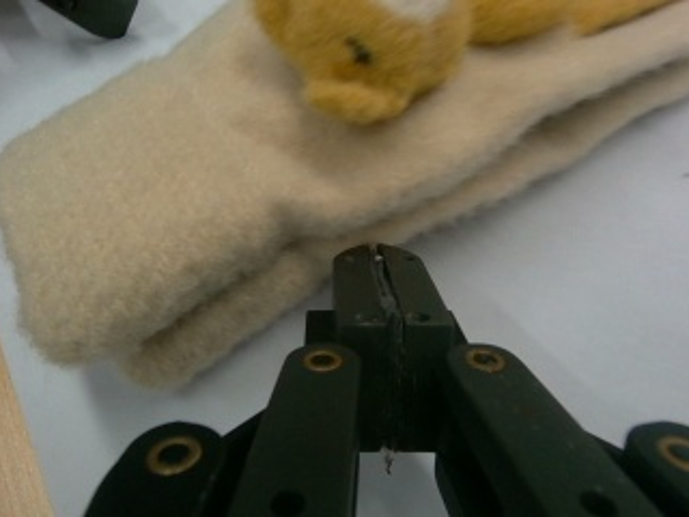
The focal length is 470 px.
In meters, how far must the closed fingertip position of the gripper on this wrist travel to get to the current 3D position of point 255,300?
0.029

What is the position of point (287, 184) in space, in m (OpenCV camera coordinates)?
(-0.013, -0.017, 0.107)

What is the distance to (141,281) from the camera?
0.327 ft

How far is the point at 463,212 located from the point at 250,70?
68 millimetres

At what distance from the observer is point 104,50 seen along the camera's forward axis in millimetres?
190

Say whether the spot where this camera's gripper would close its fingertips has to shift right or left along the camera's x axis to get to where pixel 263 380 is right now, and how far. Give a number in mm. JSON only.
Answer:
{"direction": "left", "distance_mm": 27}

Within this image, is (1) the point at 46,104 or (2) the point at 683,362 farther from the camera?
(1) the point at 46,104

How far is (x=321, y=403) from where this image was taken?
6.1 centimetres

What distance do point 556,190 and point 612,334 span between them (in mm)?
42

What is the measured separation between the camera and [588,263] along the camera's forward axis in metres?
0.120

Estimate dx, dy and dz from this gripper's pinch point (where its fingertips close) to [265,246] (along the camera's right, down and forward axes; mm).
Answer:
(-24, -11, -4)

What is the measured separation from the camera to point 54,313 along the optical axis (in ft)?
0.324

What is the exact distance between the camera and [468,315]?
0.118 meters

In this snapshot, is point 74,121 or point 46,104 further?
point 46,104

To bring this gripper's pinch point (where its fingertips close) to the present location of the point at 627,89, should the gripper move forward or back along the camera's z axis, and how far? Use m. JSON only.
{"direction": "forward", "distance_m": 0.020}

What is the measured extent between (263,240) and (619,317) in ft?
0.284

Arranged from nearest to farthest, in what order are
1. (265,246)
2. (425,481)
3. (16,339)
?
(425,481), (265,246), (16,339)

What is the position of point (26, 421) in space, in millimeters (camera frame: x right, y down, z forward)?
(-86, 44, 123)

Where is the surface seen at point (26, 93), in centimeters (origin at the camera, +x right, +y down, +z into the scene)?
(-12.7, -6.6, 18.3)

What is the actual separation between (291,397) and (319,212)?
0.174 feet

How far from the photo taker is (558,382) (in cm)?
10.8

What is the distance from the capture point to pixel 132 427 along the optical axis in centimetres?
11.9

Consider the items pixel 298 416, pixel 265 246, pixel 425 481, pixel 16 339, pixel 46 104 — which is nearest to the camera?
pixel 298 416

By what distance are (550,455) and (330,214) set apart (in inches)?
2.66

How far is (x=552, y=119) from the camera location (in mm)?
129

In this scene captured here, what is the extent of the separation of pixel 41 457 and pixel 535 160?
5.99 inches

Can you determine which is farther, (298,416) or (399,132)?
(399,132)
